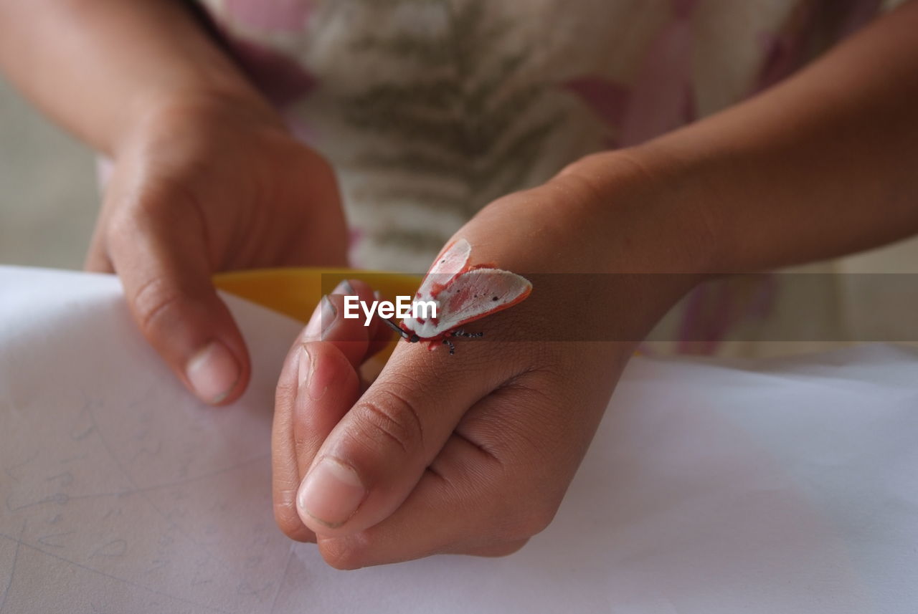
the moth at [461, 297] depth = 24.5 cm
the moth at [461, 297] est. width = 2.3 cm
